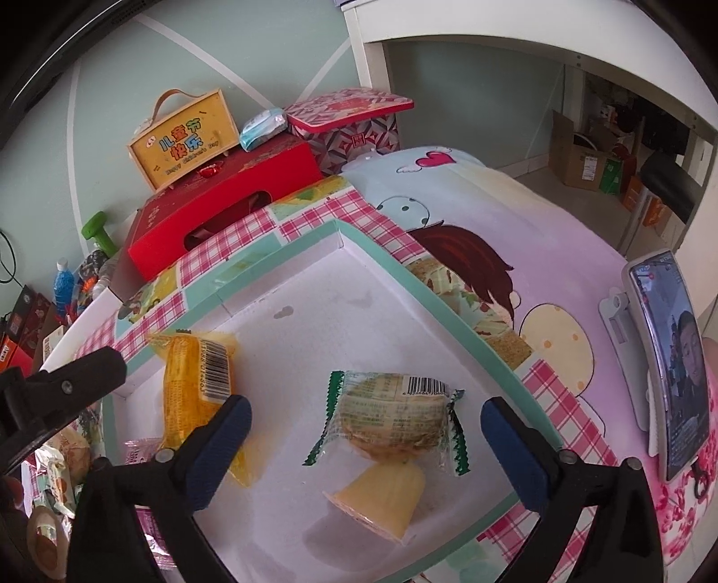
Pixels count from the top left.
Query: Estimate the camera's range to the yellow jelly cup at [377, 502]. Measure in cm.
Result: Depth: 9.9 centimeters.
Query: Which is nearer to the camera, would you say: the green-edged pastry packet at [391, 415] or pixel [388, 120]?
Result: The green-edged pastry packet at [391, 415] is the nearer one.
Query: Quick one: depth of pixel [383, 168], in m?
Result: Its depth is about 0.321 meters.
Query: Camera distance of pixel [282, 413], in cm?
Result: It's 17.1 centimeters away.
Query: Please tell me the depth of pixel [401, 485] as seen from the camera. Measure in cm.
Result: It's roughly 10.8 centimeters from the lens.
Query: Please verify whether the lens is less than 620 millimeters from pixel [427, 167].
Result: yes
